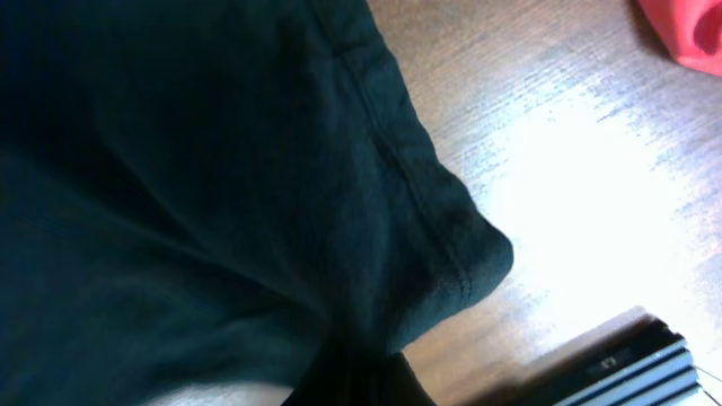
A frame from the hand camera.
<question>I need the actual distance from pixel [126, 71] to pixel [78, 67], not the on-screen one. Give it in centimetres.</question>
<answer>Approx. 2 centimetres</answer>
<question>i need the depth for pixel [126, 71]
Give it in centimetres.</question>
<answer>Approx. 18 centimetres</answer>
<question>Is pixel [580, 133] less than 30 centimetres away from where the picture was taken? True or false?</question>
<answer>True</answer>
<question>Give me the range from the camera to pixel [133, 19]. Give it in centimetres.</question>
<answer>Approx. 17 centimetres</answer>
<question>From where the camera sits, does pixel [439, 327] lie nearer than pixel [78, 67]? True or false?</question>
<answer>False</answer>
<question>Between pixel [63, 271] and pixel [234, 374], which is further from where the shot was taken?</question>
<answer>Pixel [234, 374]</answer>
